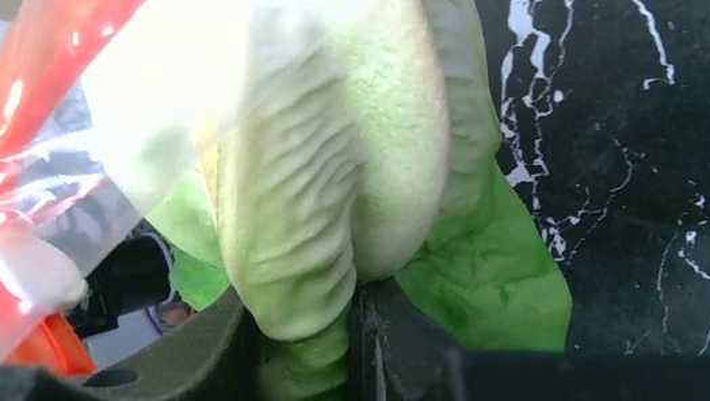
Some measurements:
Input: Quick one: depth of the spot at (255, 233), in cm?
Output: 9.6
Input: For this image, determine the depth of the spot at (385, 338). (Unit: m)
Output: 0.091
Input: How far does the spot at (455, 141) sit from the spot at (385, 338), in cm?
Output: 4.2
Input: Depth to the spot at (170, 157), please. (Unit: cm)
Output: 10.2
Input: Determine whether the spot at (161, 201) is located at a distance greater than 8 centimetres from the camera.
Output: yes
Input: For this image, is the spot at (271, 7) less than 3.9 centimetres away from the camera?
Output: no
